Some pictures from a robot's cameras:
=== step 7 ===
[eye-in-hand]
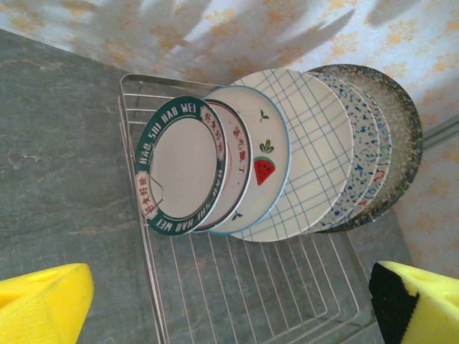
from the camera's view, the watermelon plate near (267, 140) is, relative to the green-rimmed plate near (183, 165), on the right.
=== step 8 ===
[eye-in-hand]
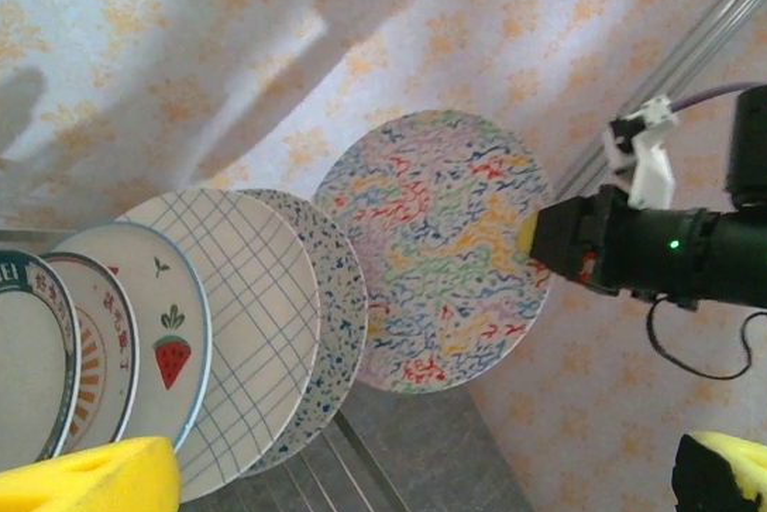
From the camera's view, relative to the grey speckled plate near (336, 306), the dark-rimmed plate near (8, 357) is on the left.
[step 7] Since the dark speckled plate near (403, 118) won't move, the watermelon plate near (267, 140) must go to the right in the image to meet it.
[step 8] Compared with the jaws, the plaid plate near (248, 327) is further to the left in the image.
